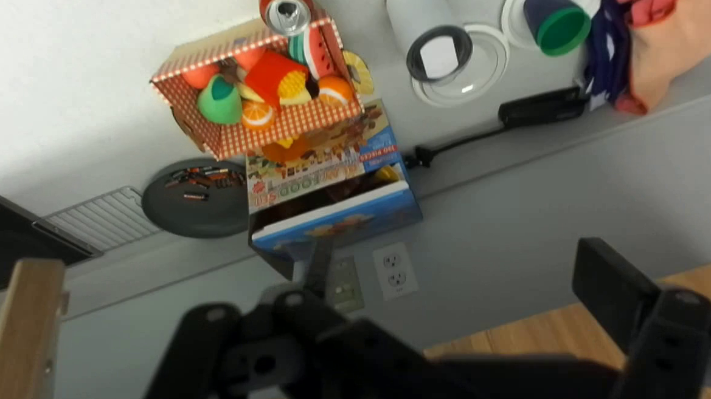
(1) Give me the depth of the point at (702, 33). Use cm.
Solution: That's 74.2 cm.
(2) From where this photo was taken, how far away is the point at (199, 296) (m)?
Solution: Its depth is about 1.040 m.
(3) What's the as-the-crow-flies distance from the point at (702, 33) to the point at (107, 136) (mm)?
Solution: Looks like 1048 mm.
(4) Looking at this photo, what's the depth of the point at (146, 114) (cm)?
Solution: Roughly 79.0 cm from the viewpoint.
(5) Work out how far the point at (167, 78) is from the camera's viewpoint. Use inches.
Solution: Close to 25.2 in.
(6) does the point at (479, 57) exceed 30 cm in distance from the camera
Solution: yes
